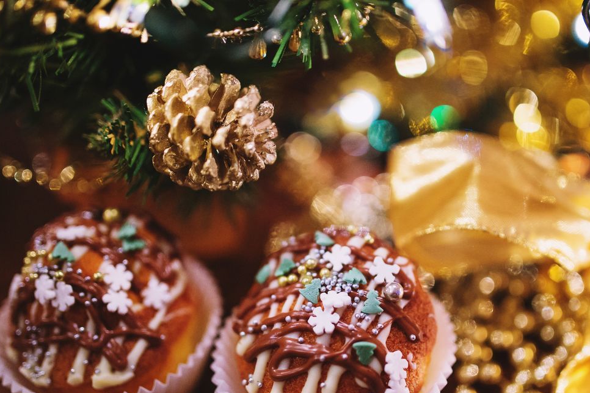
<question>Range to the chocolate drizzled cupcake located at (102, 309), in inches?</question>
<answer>In camera coordinates, the chocolate drizzled cupcake located at (102, 309) has a depth of 8.8 in.</answer>
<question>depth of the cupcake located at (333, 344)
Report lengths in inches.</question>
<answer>From where the picture was taken, the cupcake located at (333, 344) is about 8.1 in away.</answer>
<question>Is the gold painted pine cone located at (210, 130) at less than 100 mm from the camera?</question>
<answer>nope</answer>
